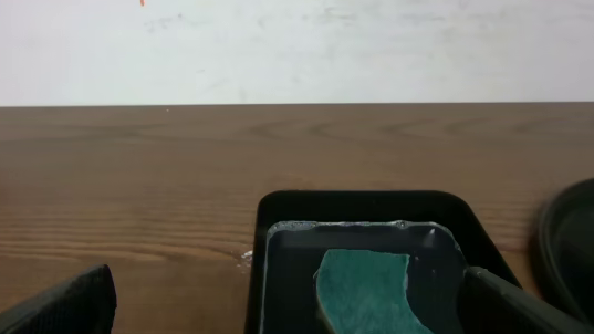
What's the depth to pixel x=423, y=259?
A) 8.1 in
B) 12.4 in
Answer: B
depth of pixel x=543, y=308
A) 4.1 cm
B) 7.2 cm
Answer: B
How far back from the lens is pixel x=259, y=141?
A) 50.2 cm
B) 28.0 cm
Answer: A
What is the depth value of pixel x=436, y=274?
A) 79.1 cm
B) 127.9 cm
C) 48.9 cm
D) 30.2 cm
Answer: D
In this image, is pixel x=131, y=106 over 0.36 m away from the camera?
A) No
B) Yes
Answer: B
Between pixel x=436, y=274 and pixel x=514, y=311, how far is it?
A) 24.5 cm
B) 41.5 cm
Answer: A
